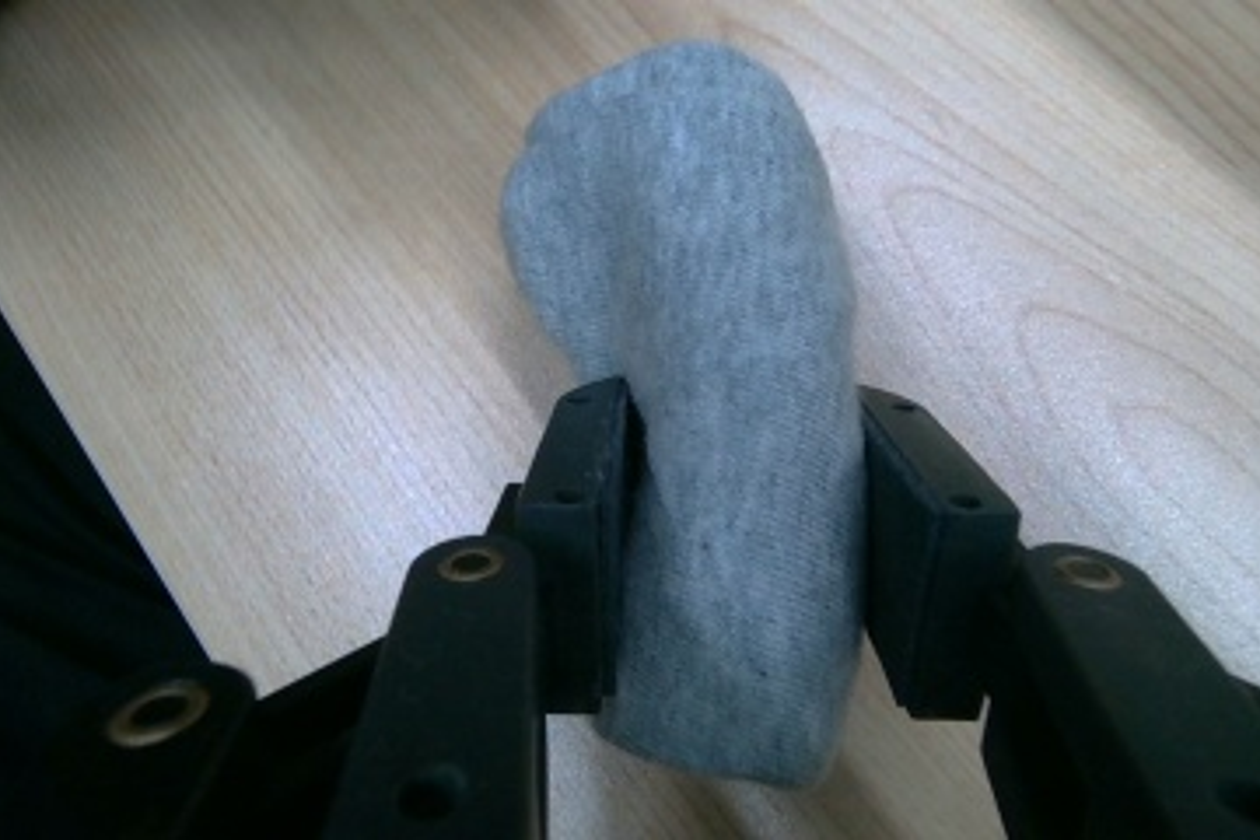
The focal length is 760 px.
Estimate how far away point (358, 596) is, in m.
0.12
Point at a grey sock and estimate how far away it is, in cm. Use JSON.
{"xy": [670, 218], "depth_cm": 7.8}
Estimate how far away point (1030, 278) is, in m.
0.12
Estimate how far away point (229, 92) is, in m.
0.15
